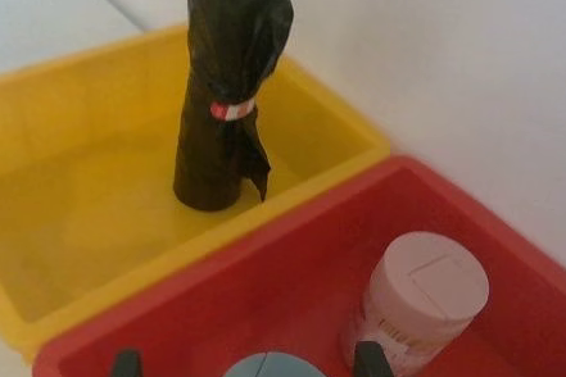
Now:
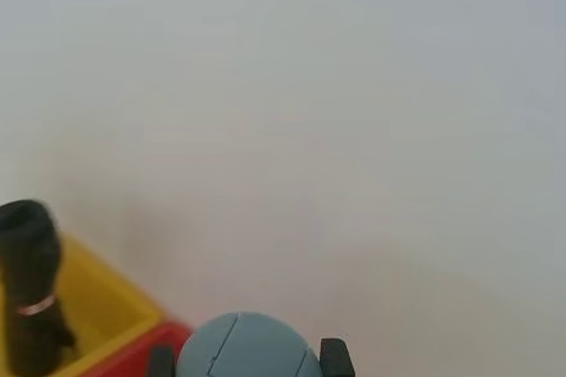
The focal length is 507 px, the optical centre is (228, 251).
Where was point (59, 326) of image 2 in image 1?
[254, 144]
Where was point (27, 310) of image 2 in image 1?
[224, 113]
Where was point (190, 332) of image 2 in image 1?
[432, 175]
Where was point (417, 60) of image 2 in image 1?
out of view
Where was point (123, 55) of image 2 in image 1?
out of view
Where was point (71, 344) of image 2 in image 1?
[260, 174]
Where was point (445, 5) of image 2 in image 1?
out of view
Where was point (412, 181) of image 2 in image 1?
out of view
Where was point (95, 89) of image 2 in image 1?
out of view
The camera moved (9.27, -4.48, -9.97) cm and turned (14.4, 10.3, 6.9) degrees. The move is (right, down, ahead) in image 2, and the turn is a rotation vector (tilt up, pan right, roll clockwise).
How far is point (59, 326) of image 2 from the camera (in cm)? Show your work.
Same point in image 1: (254, 144)
Lens distortion: small
Without the rotation = (254, 144) rotated by (-14.4, -10.3, -6.9) degrees = (157, 276)
Shift in x = 157 - 59 = 98 px
Pixels from centre = 157 - 228 = -71 px
Depth = (focal length * move right - pixels from centre * move ahead) / shift = (507 * 9.27 - (-71) * (-9.97)) / 98 = (4699.89 - 707.87) / 98 = 3992.02 / 98 = 40.7 cm
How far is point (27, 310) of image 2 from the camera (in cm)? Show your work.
Same point in image 1: (224, 113)
Lens distortion: small
Without the rotation = (224, 113) rotated by (-14.4, -10.3, -6.9) degrees = (124, 249)
Shift in x = 124 - 27 = 97 px
Pixels from centre = 124 - 228 = -104 px
Depth = (focal length * move right - pixels from centre * move ahead) / shift = (507 * 9.27 - (-104) * (-9.97)) / 97 = (4699.89 - 1036.88) / 97 = 3663.01 / 97 = 37.8 cm
